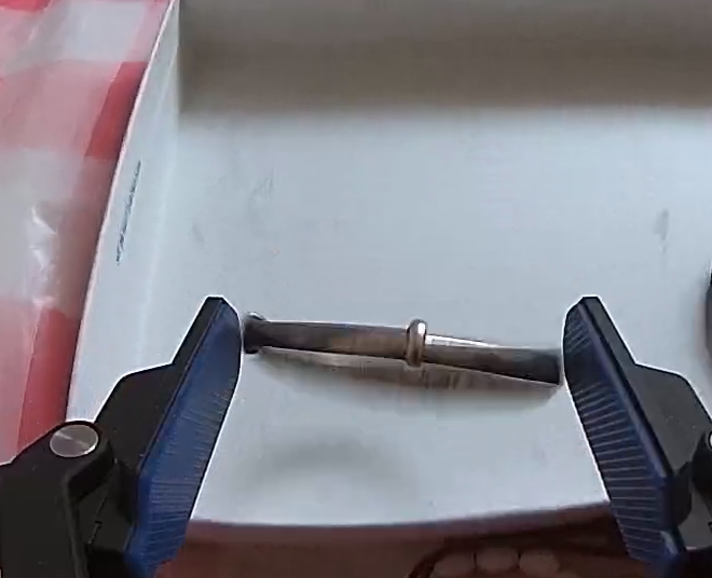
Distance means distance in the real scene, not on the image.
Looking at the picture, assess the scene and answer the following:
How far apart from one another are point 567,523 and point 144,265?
13.7 cm

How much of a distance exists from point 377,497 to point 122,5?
0.234m

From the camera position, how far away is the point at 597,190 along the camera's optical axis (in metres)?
0.212

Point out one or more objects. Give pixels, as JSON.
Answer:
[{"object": "silver bangle", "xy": [402, 355]}]

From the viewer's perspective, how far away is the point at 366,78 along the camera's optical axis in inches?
9.41

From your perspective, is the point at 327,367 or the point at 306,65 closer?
the point at 327,367

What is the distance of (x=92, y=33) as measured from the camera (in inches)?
9.94

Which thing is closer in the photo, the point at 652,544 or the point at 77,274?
the point at 652,544

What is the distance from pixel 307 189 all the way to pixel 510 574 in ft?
0.434

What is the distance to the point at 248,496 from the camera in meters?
0.165

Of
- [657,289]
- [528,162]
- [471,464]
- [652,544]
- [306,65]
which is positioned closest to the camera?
[652,544]

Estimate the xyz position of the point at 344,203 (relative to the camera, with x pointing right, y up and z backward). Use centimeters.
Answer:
(-0.4, 2.7, -21.1)

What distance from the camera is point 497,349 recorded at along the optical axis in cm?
18.1

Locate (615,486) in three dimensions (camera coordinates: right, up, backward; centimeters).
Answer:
(3.8, -3.1, -9.2)

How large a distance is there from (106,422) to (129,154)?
10.9 cm

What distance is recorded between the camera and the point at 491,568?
0.479ft

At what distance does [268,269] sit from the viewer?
0.653 ft

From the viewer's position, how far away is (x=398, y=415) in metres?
0.176
